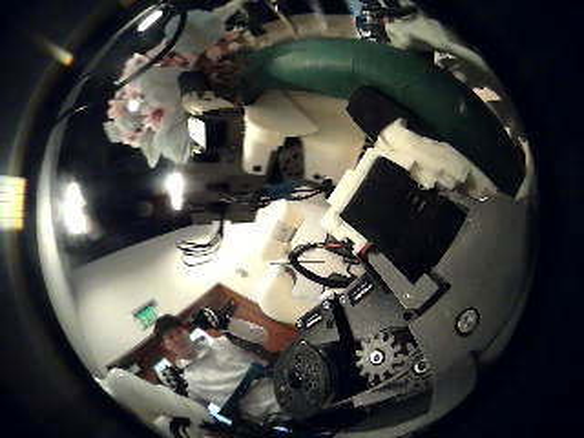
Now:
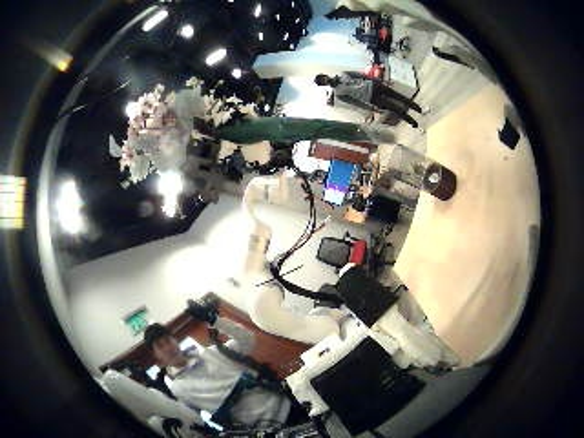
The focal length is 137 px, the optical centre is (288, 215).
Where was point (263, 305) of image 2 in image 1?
[274, 290]
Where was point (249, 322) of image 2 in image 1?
[258, 311]
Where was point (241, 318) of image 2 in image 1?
[251, 309]
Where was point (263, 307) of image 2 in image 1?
[274, 292]
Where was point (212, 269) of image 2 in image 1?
[221, 260]
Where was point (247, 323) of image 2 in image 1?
[256, 313]
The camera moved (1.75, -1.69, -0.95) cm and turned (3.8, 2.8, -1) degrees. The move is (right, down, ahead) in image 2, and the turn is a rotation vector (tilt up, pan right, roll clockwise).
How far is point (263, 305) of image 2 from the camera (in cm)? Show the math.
Same point in image 1: (274, 290)
Lens distortion: too large to triangulate
Depth ≈ 31.1 cm
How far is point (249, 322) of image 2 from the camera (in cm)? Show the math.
Same point in image 1: (258, 311)
Lens distortion: too large to triangulate
Depth ≈ 118.0 cm
